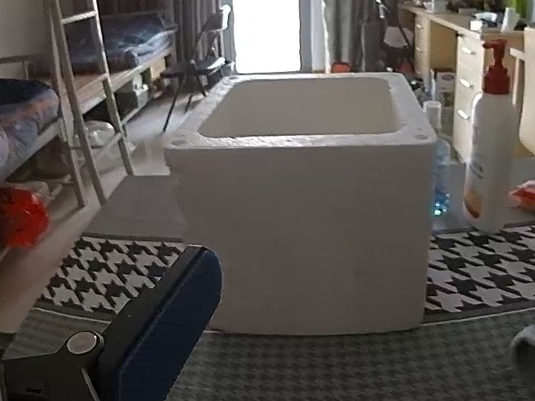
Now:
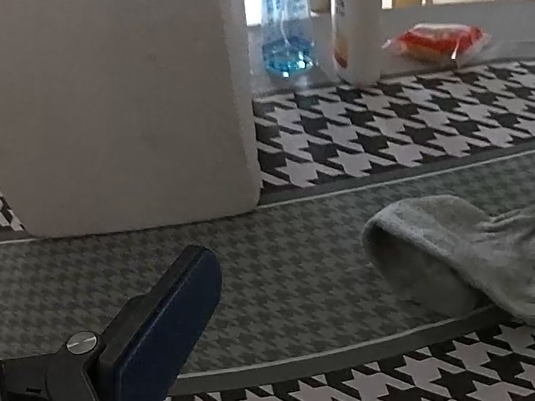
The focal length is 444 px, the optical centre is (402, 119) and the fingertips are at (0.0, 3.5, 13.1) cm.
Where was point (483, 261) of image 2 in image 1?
out of view
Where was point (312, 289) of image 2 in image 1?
[467, 384]
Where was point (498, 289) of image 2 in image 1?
out of view
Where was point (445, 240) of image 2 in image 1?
out of view
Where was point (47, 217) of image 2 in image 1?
[239, 317]
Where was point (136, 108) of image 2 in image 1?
[352, 251]
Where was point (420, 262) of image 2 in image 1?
out of view
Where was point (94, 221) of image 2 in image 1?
[285, 326]
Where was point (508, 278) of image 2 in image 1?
out of view
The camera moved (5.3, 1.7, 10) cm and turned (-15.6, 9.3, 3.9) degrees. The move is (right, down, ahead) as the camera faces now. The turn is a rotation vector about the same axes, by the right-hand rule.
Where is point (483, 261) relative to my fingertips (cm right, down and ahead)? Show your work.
Match in image 1: out of view, so can't triangulate
Depth ≈ 19.5 cm
Right of the camera ≈ 3.7 cm
Down from the camera ≈ 6.6 cm
Offset = (right, down, depth) − fingertips = (3.7, 6.6, 19.5) − (0.0, 3.5, 13.1) = (3.7, 3.1, 6.4) cm
Is that point where the fingertips would close? no
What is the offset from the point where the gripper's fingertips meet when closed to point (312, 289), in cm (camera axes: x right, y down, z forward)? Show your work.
Match in image 1: (467, 384)
Lens distortion: too large to triangulate
Depth ≈ 21.0 cm
Right of the camera ≈ -4.6 cm
Down from the camera ≈ 8.7 cm
Offset = (right, down, depth) − fingertips = (-4.6, 8.7, 21.0) − (0.0, 3.5, 13.1) = (-4.6, 5.2, 7.9) cm
Is that point where the fingertips would close? no
